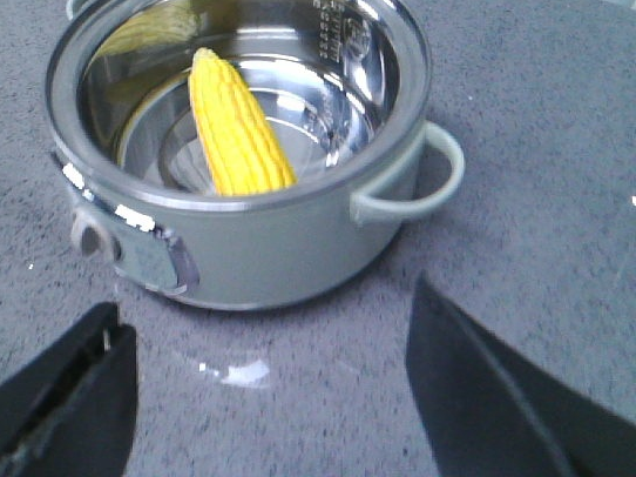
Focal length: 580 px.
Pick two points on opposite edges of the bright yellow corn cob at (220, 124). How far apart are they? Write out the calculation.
True span ≈ 4.5 cm
Opposite edges: (198, 132), (261, 111)
Span in the image = √((261 - 198)² + (132 - 111)²) = 66 px
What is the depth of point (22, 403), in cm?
7.8
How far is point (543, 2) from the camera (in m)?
0.586
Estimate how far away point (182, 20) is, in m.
0.433
